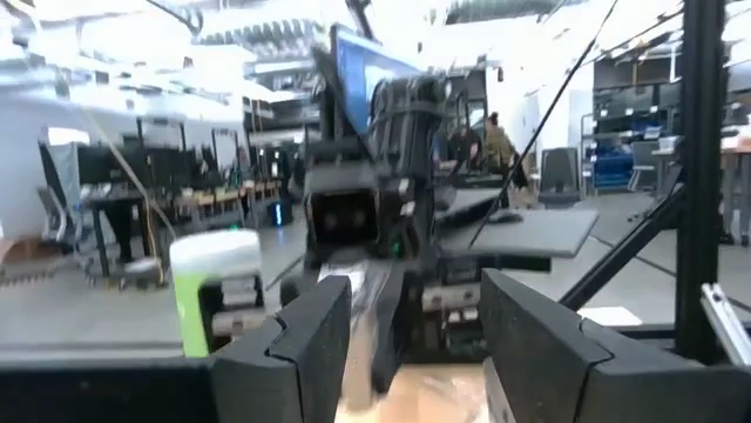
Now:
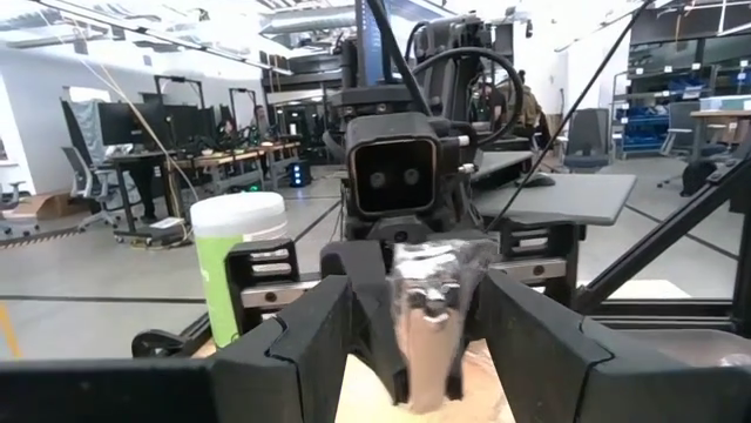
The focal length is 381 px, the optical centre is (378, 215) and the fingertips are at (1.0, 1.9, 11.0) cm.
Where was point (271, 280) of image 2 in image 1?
[239, 308]
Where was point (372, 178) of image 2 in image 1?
[326, 220]
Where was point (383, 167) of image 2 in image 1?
[335, 211]
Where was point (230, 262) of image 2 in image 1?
[203, 291]
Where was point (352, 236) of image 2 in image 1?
[309, 269]
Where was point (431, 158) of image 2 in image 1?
[374, 203]
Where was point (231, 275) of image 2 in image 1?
[204, 303]
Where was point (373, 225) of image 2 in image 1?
[327, 259]
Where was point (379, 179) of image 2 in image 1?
[332, 221]
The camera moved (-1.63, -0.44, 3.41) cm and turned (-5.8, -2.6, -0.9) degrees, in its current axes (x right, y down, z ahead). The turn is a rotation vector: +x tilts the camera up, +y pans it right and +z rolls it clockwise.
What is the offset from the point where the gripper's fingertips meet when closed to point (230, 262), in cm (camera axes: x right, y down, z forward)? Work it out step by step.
Same point in image 1: (203, 291)
Lens distortion: small
Without the rotation = (203, 291) rotated by (5.8, 2.6, 0.9) degrees = (225, 248)
Parallax in y = 248 - 262 = -14 px
Pixels from centre = 248 - 215 = 33 px
Depth = (focal length · move down - pixels from centre · move ahead) / parallax = (381 · (-0.44) - 33 · 3.41) / (-14) = (-167.64 - 112.53) / (-14) = -280.17 / (-14) = 20.0 cm
Right of the camera = (x - centre x) · depth / focal length = (230 - 378) · 20.0 / 381 = -7.8 cm
Down from the camera = (y - centre y) · depth / focal length = (262 - 215) · 20.0 / 381 = 2.5 cm
Offset = (right, down, depth) - fingertips = (-7.8, 2.5, 20.0) - (1.0, 1.9, 11.0) = (-8.8, 0.6, 9.0) cm
Between the fingers? no
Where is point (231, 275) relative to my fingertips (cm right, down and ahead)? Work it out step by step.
Same point in image 1: (204, 303)
Lens distortion: small
Without the rotation = (204, 303) rotated by (5.8, 2.6, 0.9) degrees = (226, 259)
Parallax in y = 259 - 275 = -16 px
Pixels from centre = 259 - 215 = 44 px
Depth = (focal length · move down - pixels from centre · move ahead) / parallax = (381 · (-0.44) - 44 · 3.41) / (-16) = (-167.64 - 150.04) / (-16) = -317.68 / (-16) = 19.9 cm
Right of the camera = (x - centre x) · depth / focal length = (231 - 378) · 19.9 / 381 = -7.7 cm
Down from the camera = (y - centre y) · depth / focal length = (275 - 215) · 19.9 / 381 = 3.1 cm
Offset = (right, down, depth) - fingertips = (-7.7, 3.1, 19.9) - (1.0, 1.9, 11.0) = (-8.7, 1.2, 8.9) cm
Between the fingers? no
